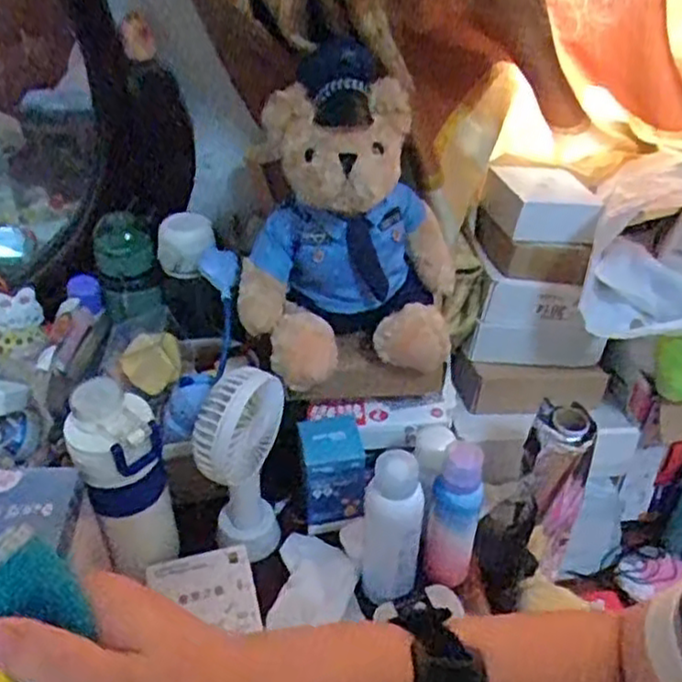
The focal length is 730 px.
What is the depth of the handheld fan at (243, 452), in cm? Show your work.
Opposite edges: (255, 367), (250, 562)
True size ≈ 17.4 cm
Apparent size = √((255 - 250)² + (562 - 367)²) = 195 px
Distance from the camera = focal length · true size / apparent size = 730 · 17.4 / 195 = 65.1 cm
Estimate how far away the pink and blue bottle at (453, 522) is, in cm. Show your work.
Opposite edges: (466, 441), (442, 585)
True size ≈ 13.0 cm
Apparent size = √((466 - 442)² + (585 - 441)²) = 146 px
Distance from the camera = focal length · true size / apparent size = 730 · 13.0 / 146 = 65.0 cm
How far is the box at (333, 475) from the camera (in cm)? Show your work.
Opposite edges: (325, 417), (336, 530)
True size ≈ 11.0 cm
Apparent size = √((336 - 325)² + (530 - 417)²) = 114 px
Distance from the camera = focal length · true size / apparent size = 730 · 11.0 / 114 = 70.4 cm
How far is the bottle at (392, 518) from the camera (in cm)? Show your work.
Opposite edges: (397, 449), (390, 601)
True size ≈ 13.0 cm
Apparent size = √((397 - 390)² + (601 - 449)²) = 152 px
Distance from the camera = focal length · true size / apparent size = 730 · 13.0 / 152 = 62.4 cm
